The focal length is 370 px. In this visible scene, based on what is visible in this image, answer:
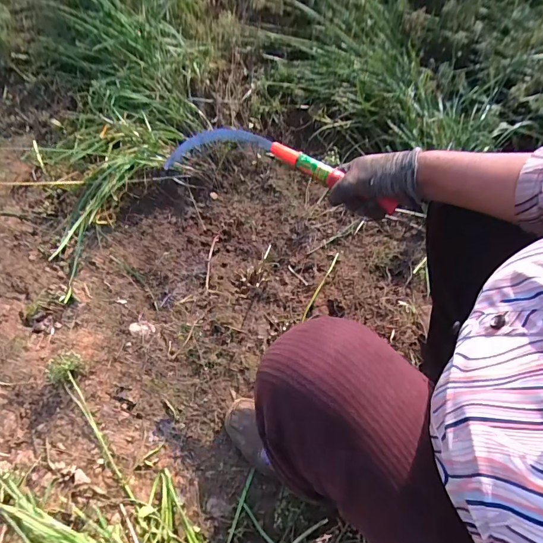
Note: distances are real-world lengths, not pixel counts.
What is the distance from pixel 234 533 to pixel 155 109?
3.453 ft

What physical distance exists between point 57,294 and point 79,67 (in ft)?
2.69

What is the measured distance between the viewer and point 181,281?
856 mm

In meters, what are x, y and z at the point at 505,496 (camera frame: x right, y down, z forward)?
(0.132, 0.127, 0.209)

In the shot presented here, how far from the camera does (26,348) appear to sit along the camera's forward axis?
2.549 feet

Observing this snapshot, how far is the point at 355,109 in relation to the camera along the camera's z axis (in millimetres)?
1133

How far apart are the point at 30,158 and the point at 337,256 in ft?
2.98

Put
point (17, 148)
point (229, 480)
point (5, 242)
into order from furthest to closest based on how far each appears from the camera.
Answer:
point (17, 148)
point (5, 242)
point (229, 480)

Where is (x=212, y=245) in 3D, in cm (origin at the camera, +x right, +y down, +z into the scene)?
(-14.5, -6.3, 91.1)

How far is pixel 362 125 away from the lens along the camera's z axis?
3.685 ft

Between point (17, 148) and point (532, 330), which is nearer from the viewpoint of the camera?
point (532, 330)

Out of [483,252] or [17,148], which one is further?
[17,148]

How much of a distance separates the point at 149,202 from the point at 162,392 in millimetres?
516

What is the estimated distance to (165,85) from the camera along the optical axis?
3.717 feet

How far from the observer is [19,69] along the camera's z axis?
1.38 meters

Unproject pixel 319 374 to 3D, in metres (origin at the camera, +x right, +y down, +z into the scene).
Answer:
(0.038, 0.081, 0.291)

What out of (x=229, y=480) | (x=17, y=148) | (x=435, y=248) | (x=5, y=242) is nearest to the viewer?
(x=435, y=248)

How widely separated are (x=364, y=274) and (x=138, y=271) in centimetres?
53.8

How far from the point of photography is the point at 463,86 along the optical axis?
111.7cm

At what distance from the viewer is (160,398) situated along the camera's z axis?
0.73 meters

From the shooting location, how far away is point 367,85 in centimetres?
114.5

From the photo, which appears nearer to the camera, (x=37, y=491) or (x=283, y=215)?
(x=37, y=491)

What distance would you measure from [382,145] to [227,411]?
34.33 inches
